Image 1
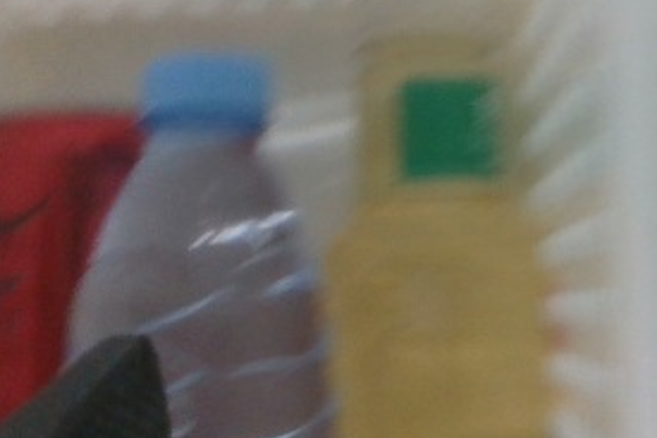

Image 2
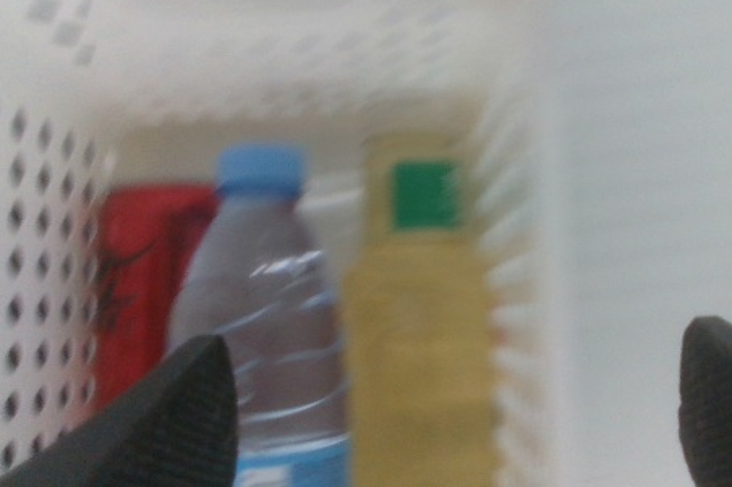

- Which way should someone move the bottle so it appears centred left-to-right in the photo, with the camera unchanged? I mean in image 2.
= right
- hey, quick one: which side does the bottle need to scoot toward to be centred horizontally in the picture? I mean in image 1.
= right
